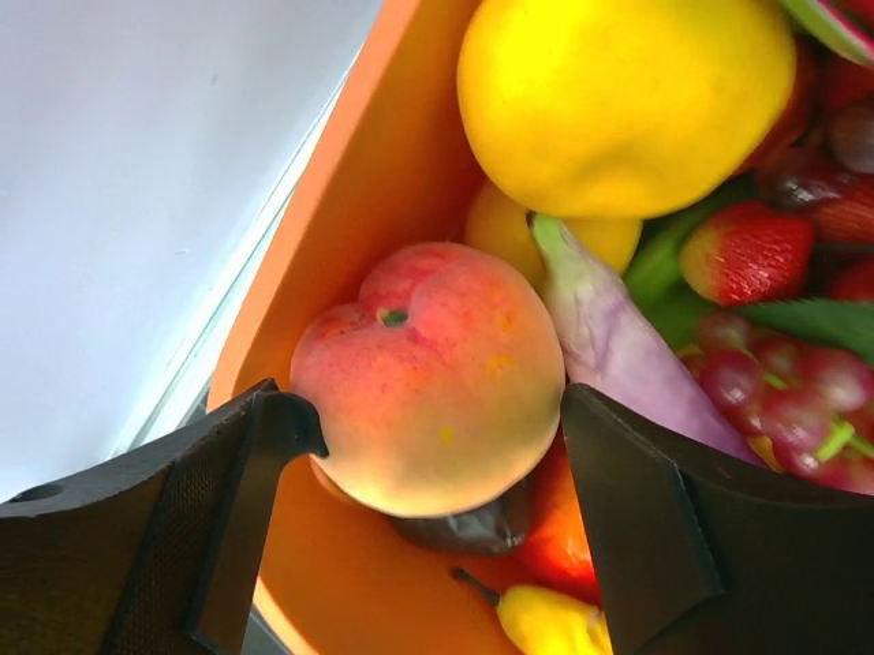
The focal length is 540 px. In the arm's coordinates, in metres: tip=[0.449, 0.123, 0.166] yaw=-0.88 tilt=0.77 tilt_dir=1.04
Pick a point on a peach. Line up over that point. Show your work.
Peach: pixel (432, 375)
Where the gripper would land: (426, 395)
Error right in the picture ≈ 0.005 m
Error up in the picture ≈ 0.010 m
Picture right, in the arm's axes = (cos(yaw), sin(yaw)) = (cos(-0.88), sin(-0.88)) = (0.637, -0.771)
Picture up, in the arm's axes = (-sin(yaw), cos(yaw)) = (0.771, 0.637)
Move = error right × picture right + error up × picture up = 0.005 × (0.637, -0.771) + 0.010 × (0.771, 0.637) = (0.011, 0.003) m
Target = tip + move = (0.449, 0.123) + (0.011, 0.003) = (0.460, 0.126) m
Distance to move = √(0.011² + 0.003²) = 0.011 m
Lined up before moving (within 0.02 m)? 0.011 < 0.02, so yes
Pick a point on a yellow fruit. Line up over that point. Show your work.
Yellow fruit: pixel (617, 108)
Where the gripper would land: (426, 395)
Error right in the picture ≈ 0.046 m
Error up in the picture ≈ 0.072 m
Picture right, in the arm's axes = (cos(yaw), sin(yaw)) = (cos(-0.88), sin(-0.88)) = (0.637, -0.771)
Picture up, in the arm's axes = (-sin(yaw), cos(yaw)) = (0.771, 0.637)
Move = error right × picture right + error up × picture up = 0.046 × (0.637, -0.771) + 0.072 × (0.771, 0.637) = (0.085, 0.010) m
Target = tip + move = (0.449, 0.123) + (0.085, 0.010) = (0.534, 0.133) m
Distance to move = √(0.085² + 0.010²) = 0.086 m
Lined up before moving (within 0.02 m)? 0.086 ≥ 0.02, so no
